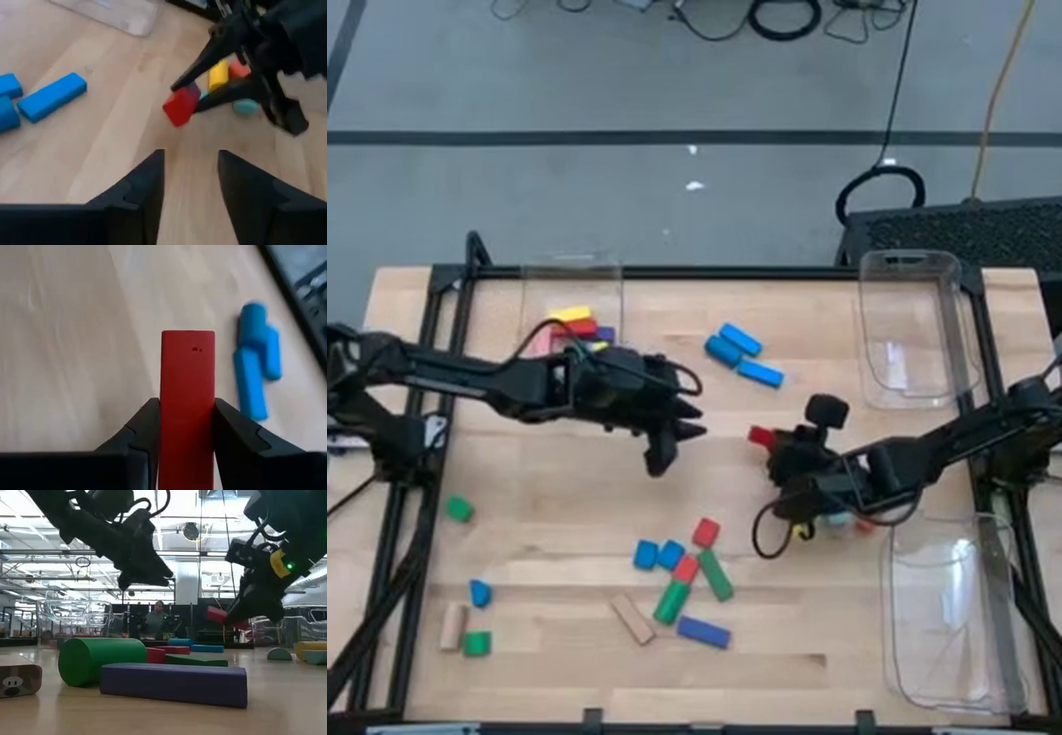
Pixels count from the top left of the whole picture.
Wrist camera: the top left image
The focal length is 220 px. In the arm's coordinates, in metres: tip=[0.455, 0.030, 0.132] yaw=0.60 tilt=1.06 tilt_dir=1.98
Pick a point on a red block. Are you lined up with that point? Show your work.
Red block: at (180, 106)
Going straight down, the gripper lands at: (138, 228)
Offset right in the image ≈ 0.016 m
Offset up in the image ≈ 0.089 m
Image right, in the arm's axes = (cos(yaw), sin(yaw)) = (cos(0.60), sin(0.60)) = (0.825, 0.565)
Image up, in the arm's axes = (-sin(yaw), cos(yaw)) = (-0.565, 0.825)
Move = offset right · image right + offset up · image up = 0.016 · (0.825, 0.565) + 0.089 · (-0.565, 0.825) = (-0.037, 0.082) m
New position = tip + move = (0.455, 0.030) + (-0.037, 0.082) = (0.418, 0.112) m
Length of the move = √((-0.037)² + 0.082²) = 0.090 m
Lined up (within 0.02 m)? 0.090 ≥ 0.02, so no
